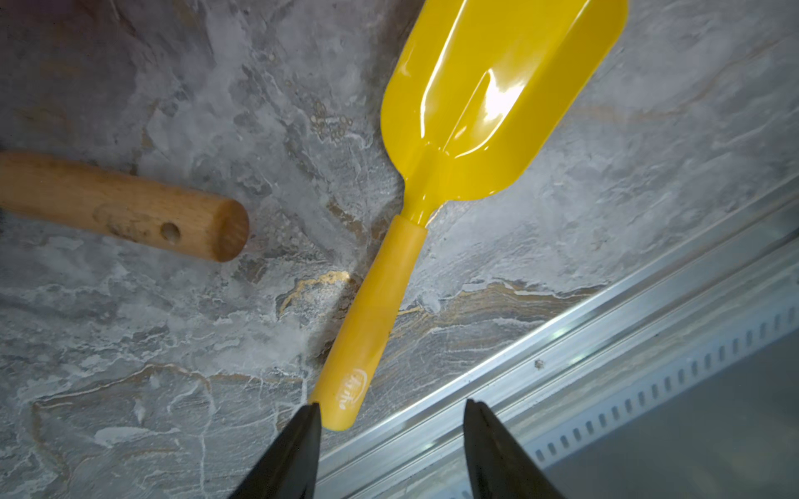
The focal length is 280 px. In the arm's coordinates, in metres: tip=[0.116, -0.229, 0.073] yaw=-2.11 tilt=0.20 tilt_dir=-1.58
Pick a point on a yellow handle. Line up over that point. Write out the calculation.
Yellow handle: pixel (345, 378)
Where the gripper would land: (377, 336)
Gap right in the image ≈ -0.016 m
Gap up in the image ≈ -0.016 m
Image right, in the arm's axes = (cos(yaw), sin(yaw)) = (cos(-2.11), sin(-2.11)) = (-0.513, -0.858)
Image up, in the arm's axes = (-sin(yaw), cos(yaw)) = (0.858, -0.513)
Move = gap right × image right + gap up × image up = -0.016 × (-0.513, -0.858) + (-0.016) × (0.858, -0.513) = (-0.006, 0.022) m
New position = tip + move = (0.116, -0.229) + (-0.006, 0.022) = (0.110, -0.207) m
Distance to move = √((-0.006)² + 0.022²) = 0.023 m
Lined up before the move (within 0.02 m)? 0.023 ≥ 0.02, so no
